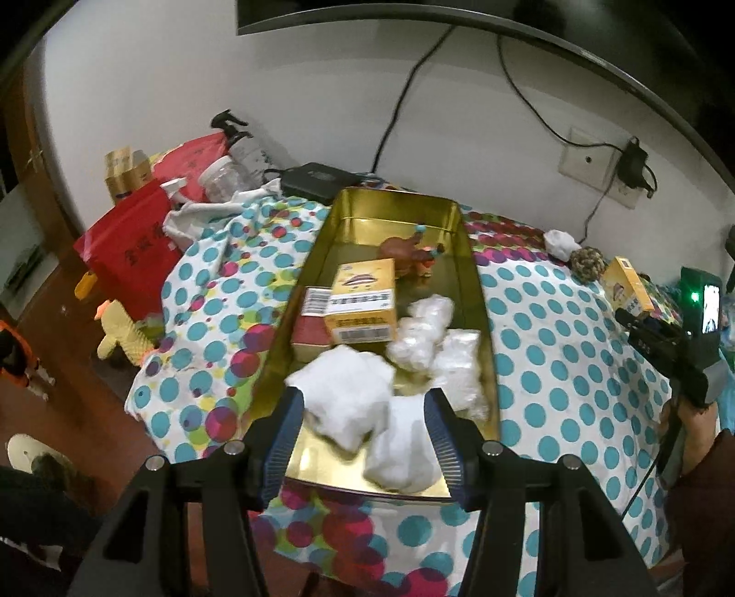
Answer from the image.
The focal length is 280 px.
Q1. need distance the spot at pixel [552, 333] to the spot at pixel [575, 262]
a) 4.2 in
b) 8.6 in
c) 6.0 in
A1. c

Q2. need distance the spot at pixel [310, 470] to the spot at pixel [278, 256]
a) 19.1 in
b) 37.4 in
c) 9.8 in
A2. c

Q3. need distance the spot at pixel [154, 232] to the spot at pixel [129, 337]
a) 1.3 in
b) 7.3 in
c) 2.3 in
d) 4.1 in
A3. b

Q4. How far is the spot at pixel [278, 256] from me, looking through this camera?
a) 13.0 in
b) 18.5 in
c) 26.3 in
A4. a

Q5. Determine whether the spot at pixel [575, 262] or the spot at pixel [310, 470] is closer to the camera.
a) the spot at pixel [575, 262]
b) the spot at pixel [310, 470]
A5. b

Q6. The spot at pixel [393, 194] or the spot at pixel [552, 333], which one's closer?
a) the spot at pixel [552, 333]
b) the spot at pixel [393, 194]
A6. a

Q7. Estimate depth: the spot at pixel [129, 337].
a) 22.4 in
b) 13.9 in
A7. b

